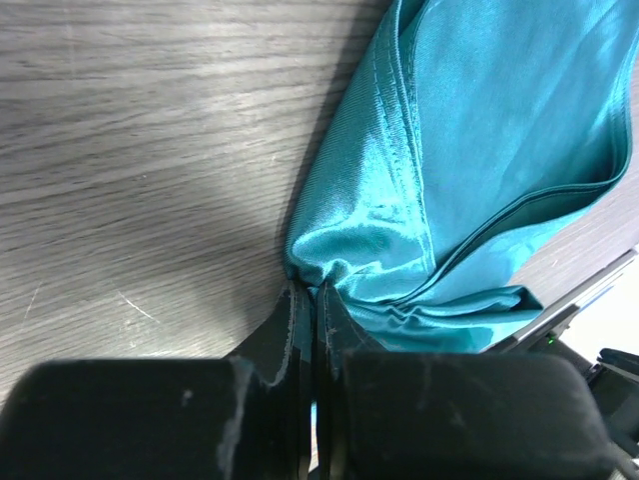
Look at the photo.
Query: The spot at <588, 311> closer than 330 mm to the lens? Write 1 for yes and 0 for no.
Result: 0
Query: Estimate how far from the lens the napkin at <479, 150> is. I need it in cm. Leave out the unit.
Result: 17.7
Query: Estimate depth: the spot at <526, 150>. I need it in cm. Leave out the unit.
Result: 20.3
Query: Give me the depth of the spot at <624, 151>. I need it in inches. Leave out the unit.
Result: 9.4
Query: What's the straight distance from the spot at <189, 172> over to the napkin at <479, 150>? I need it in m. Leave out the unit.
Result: 0.133
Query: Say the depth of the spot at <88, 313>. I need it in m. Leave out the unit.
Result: 0.106
